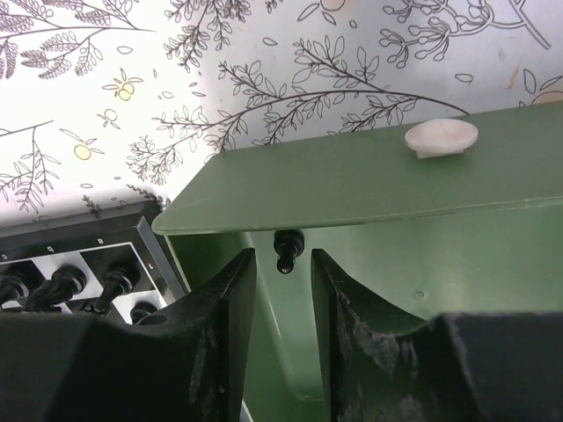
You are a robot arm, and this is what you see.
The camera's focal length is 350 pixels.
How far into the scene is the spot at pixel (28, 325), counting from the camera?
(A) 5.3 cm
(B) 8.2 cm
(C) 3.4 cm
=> (C) 3.4 cm
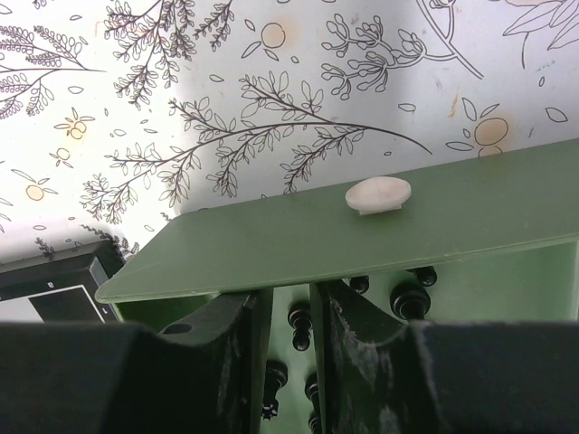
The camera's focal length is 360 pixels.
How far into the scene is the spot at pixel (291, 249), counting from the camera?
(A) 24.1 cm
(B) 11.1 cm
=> (B) 11.1 cm
